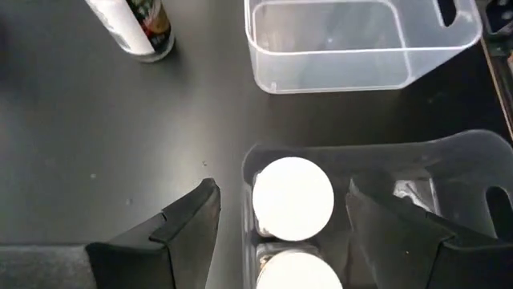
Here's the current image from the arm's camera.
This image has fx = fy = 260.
1. I need the approach-axis distance from the fingertips to the white-capped jar near (292, 197). (in millimetres)
29
2. I need to point straight at the white-capped jar near (292, 197). How much left/right, how much up/down in millimetres? Count right and up as positive.
[9, -20]
